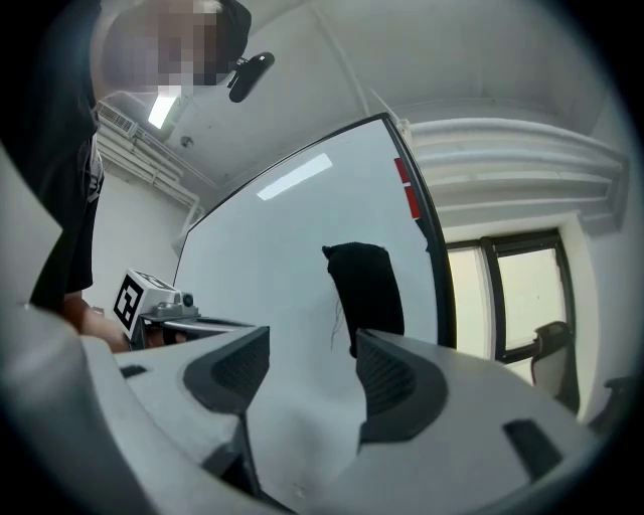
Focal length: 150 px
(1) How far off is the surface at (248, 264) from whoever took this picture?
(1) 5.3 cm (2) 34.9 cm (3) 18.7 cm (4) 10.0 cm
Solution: (2) 34.9 cm
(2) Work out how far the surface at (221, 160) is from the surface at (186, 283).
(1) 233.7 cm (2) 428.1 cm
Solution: (1) 233.7 cm
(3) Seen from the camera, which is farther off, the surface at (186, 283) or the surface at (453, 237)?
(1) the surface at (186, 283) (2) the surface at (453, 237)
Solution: (2) the surface at (453, 237)
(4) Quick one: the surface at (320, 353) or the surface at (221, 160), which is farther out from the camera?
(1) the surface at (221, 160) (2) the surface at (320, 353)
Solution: (1) the surface at (221, 160)
